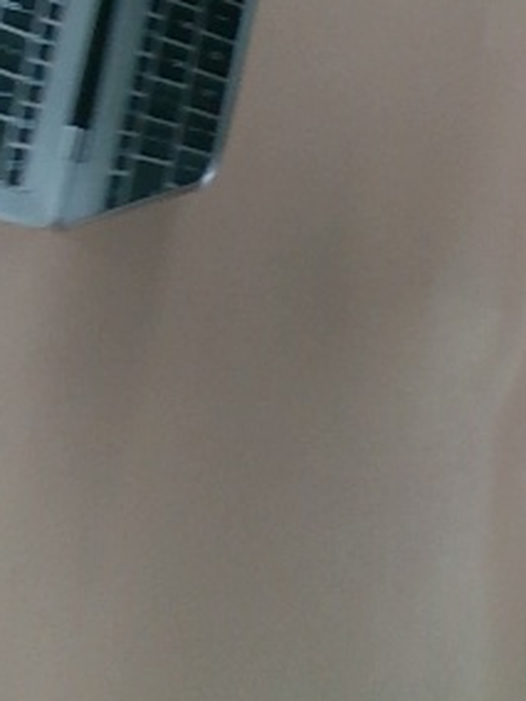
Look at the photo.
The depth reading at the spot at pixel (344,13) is 50.1 centimeters.
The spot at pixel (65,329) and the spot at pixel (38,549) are 9.9 centimeters apart.
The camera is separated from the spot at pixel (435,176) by 53.4 centimeters.
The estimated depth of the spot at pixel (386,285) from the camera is 52.2 centimeters.
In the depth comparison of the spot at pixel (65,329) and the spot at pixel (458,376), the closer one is the spot at pixel (65,329).
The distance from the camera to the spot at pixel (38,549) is 44.5 centimeters.
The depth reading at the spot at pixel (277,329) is 49.4 centimeters.
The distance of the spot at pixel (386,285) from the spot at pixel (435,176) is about 7.0 centimeters.
